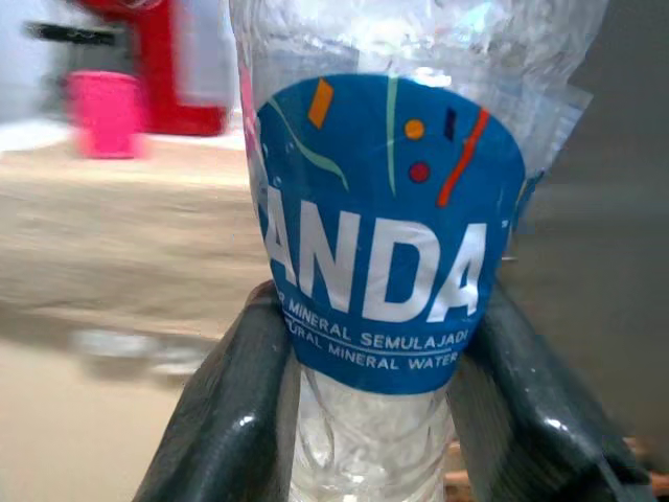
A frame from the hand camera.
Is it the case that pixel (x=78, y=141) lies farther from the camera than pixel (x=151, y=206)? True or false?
true
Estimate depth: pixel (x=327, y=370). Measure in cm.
7.0 centimetres
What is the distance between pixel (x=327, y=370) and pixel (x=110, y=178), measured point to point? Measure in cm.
43.7 centimetres
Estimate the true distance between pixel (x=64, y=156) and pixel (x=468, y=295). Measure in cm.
55.2 centimetres
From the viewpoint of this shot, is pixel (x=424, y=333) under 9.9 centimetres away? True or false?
true
